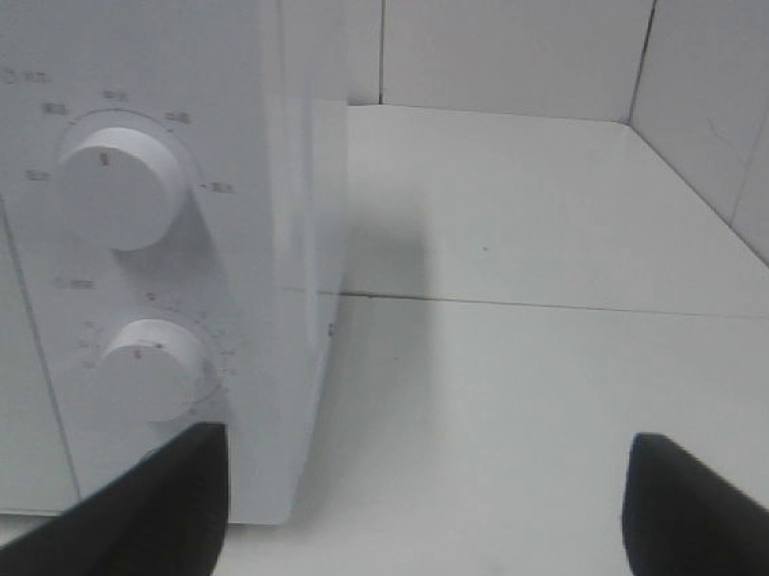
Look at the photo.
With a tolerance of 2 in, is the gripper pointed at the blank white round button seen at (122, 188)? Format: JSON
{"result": false}

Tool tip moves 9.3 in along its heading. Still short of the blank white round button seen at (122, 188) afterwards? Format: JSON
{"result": false}

